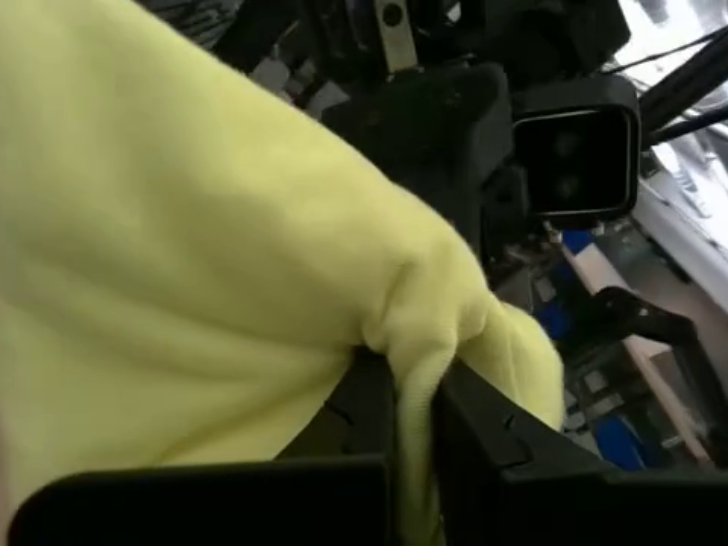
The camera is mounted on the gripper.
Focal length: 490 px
Question: Which of the two, the surface at 260,355 or the surface at 683,181, is further from the camera?
Answer: The surface at 683,181

Question: camera distance: the surface at 616,25 less than the yellow cloth at pixel 407,337? (yes/no)
Answer: No

Question: How far away does the surface at 335,69 sit from the point where this was shot?
Answer: 6.9 in

Question: From the camera, how far is the surface at 314,251?
Answer: 3.7 in

Question: How much distance lies between the surface at 616,25 and the yellow cloth at pixel 407,337, point to point?
Answer: 7.9 in

Question: How far from the camera would you say the surface at 102,334 is?
Answer: 4.0 in

Question: How far is the surface at 416,257 from where the picture was taken?
Answer: 3.8 in

